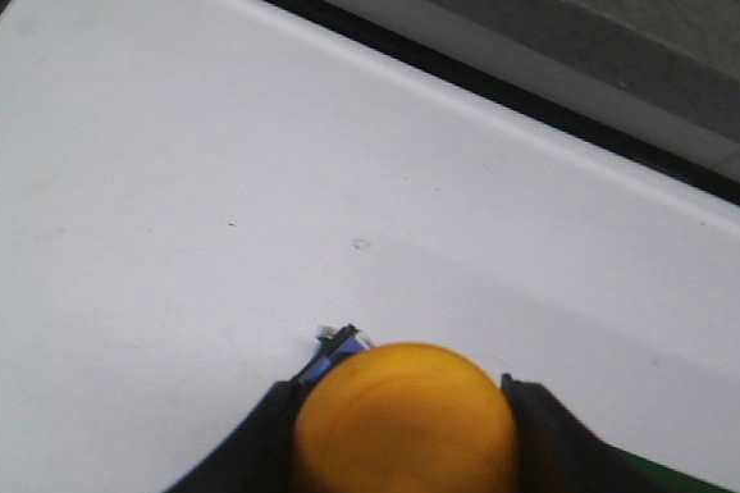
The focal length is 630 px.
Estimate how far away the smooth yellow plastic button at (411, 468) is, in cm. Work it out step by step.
Physical size ≈ 3.7 cm
Edges: (292, 468), (516, 468)
Apparent size = 516 − 292 = 224 px
Depth = focal length × physical size / apparent size = 630 × 3.7 / 224 = 10.4 cm
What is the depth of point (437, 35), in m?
0.350
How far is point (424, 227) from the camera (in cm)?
35.4
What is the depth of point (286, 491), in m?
0.100
